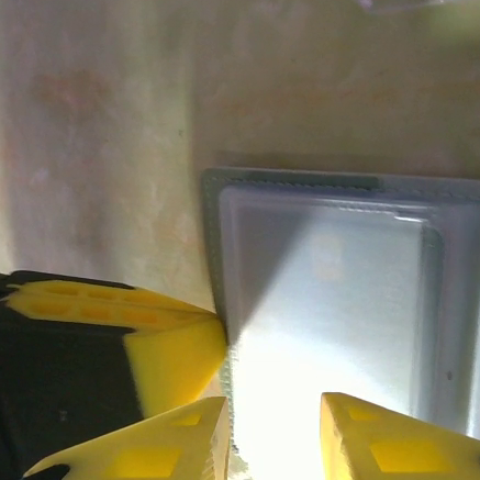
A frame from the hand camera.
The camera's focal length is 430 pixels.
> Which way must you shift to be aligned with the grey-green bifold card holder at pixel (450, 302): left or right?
right
